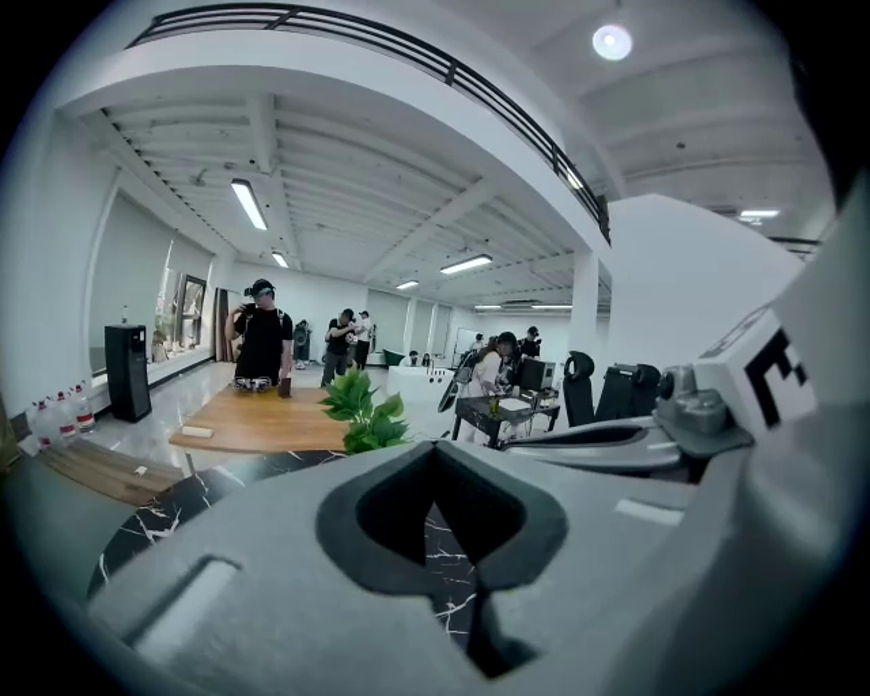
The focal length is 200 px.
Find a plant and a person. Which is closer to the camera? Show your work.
Plant: pixel (362, 411), depth: about 47.1 cm
Person: pixel (258, 341), depth: about 149.2 cm
Comparison: 47.1 < 149.2
Closer: plant
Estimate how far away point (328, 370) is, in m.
3.192
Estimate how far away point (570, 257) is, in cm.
267.6
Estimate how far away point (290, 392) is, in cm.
141.5
